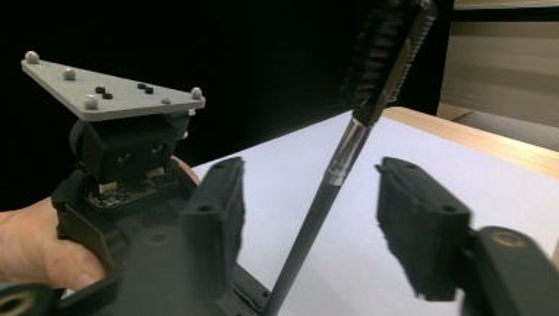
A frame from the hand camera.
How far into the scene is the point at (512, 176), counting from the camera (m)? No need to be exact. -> 0.35 m
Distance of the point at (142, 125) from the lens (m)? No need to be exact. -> 0.16 m
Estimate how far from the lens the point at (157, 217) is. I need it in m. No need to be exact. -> 0.17 m
